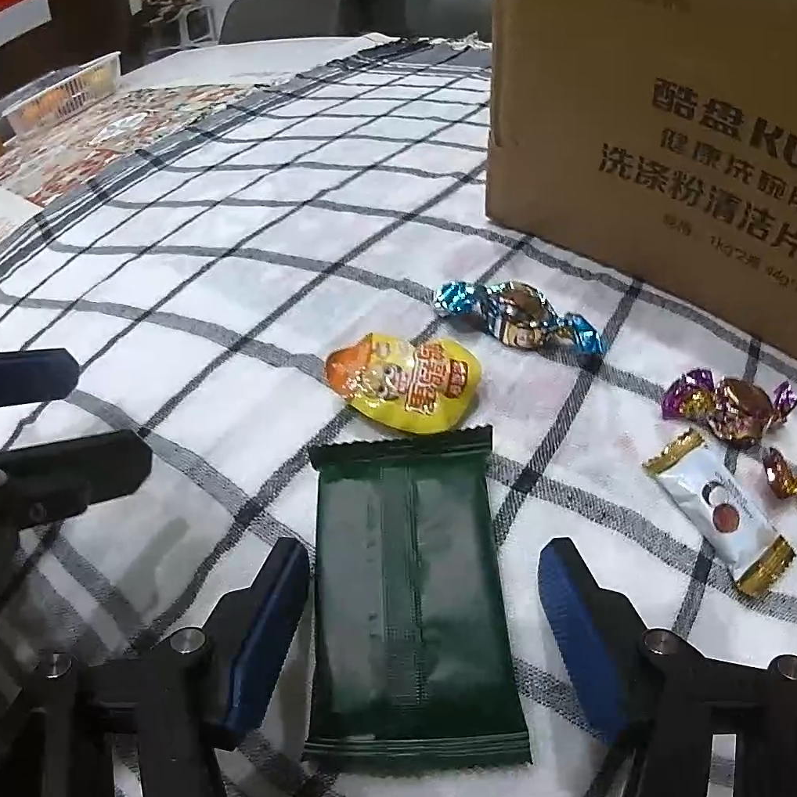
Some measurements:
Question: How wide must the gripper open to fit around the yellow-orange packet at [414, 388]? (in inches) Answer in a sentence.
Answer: The real-world width of the yellow-orange packet at [414, 388] is close to 1.1 in.

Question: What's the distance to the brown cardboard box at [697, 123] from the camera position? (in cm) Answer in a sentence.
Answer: The brown cardboard box at [697, 123] is at a depth of 12.8 cm.

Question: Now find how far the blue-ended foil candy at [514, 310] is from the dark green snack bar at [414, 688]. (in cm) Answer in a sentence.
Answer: The estimated distance from the blue-ended foil candy at [514, 310] to the dark green snack bar at [414, 688] is 12.5 cm.

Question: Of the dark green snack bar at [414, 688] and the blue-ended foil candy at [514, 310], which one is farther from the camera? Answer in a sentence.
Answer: Of the pair the blue-ended foil candy at [514, 310] and the dark green snack bar at [414, 688], the one farther out is the blue-ended foil candy.

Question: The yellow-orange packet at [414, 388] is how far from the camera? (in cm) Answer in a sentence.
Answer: The z-distance from the camera to the yellow-orange packet at [414, 388] is 14.6 cm.

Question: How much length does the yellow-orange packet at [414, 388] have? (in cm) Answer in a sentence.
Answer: Lengthwise, the yellow-orange packet at [414, 388] comes in at around 4.7 cm.

